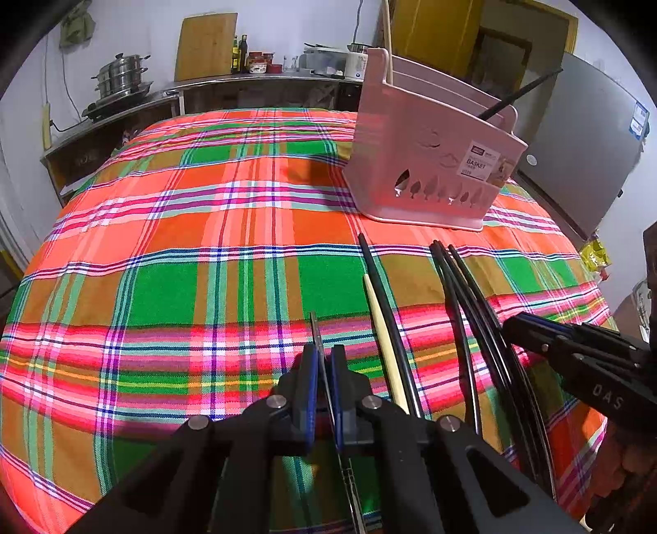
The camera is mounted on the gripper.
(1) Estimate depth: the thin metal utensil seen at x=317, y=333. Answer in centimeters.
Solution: 13.3 centimetres
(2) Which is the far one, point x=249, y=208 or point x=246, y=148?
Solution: point x=246, y=148
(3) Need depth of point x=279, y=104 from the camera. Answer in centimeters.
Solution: 124.5 centimetres
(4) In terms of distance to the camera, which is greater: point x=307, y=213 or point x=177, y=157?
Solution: point x=177, y=157
